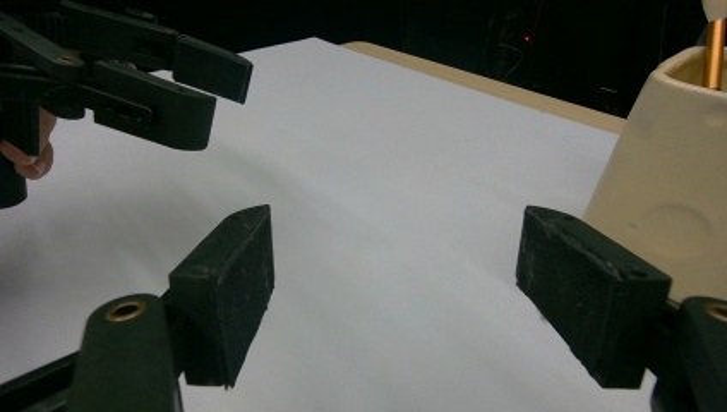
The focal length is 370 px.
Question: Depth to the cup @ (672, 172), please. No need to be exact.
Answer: ~17 cm

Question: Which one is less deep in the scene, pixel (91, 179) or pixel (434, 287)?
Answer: pixel (434, 287)

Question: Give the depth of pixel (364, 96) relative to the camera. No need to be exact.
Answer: ~42 cm

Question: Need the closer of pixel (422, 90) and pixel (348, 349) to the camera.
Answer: pixel (348, 349)

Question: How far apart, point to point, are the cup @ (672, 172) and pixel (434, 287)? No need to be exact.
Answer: ~12 cm

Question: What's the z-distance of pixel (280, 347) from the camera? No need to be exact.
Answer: ~18 cm

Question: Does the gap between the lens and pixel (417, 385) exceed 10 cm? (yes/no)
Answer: yes

